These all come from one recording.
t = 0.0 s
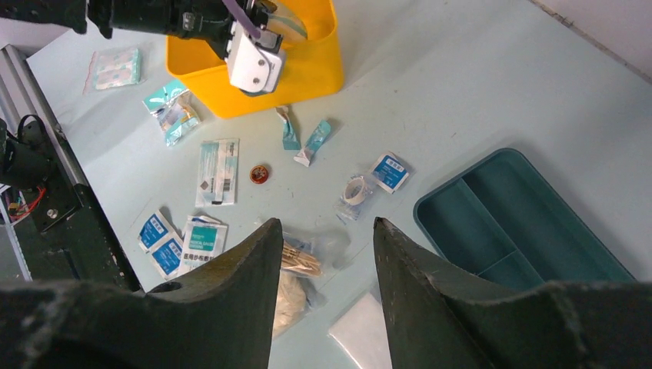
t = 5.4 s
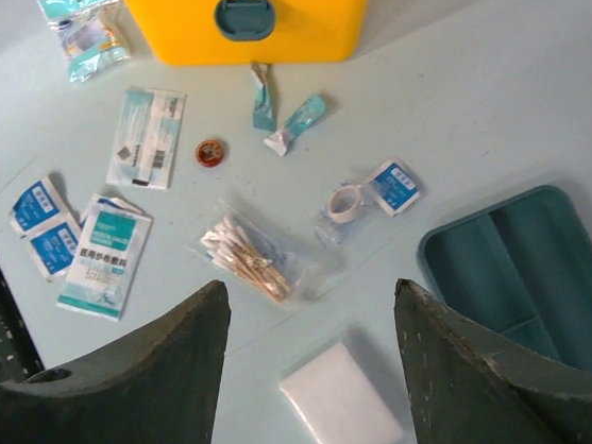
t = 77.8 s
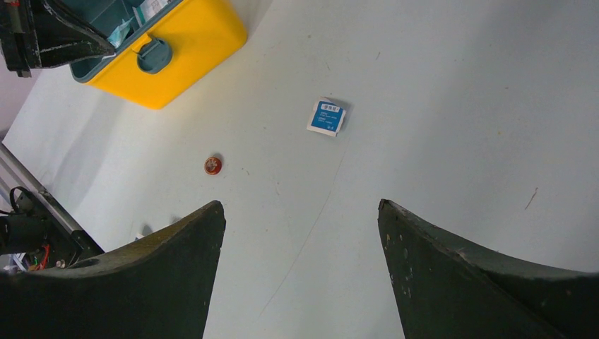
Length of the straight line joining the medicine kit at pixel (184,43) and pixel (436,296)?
~43.5 cm.
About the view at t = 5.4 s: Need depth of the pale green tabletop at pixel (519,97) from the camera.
~46.9 cm.
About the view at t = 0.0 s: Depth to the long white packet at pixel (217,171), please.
~48.6 cm.
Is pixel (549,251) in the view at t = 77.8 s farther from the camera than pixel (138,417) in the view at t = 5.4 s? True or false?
True.
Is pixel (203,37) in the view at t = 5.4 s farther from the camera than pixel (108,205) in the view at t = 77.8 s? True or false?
False.
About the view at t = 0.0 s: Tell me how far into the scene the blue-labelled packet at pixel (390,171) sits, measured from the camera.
~44.2 cm.
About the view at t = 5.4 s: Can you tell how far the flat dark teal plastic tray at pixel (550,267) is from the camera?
~42.6 cm.
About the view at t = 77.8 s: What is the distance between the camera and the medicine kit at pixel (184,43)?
~41.1 cm.
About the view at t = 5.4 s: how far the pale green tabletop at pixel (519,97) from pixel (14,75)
~52.0 cm.
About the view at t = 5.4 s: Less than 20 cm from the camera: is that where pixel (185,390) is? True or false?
True.
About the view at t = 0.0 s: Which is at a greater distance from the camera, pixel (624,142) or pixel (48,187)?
Pixel (48,187).
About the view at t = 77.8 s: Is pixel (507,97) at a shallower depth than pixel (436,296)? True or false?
False.
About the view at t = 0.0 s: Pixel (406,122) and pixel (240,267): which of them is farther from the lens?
Pixel (406,122).
